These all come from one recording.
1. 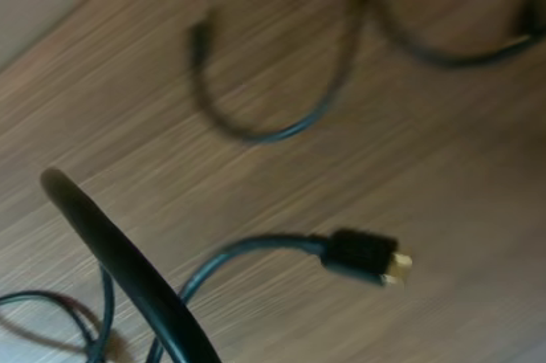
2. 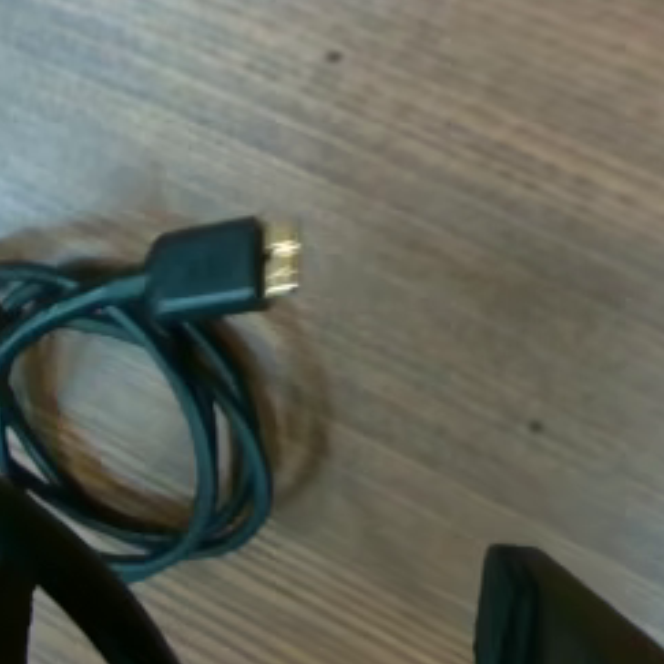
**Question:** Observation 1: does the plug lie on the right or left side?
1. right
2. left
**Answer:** 1.

